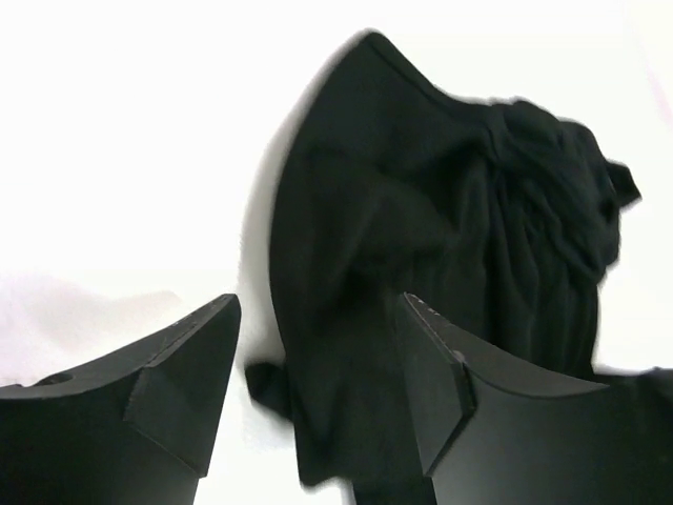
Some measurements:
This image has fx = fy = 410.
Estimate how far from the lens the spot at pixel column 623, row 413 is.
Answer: 3.9 cm.
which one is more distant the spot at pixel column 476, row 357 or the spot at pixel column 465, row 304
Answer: The spot at pixel column 465, row 304.
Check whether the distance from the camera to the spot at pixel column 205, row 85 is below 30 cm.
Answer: Yes.
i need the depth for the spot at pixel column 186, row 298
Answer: 18.0 cm.
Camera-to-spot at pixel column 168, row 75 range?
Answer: 17.8 cm.
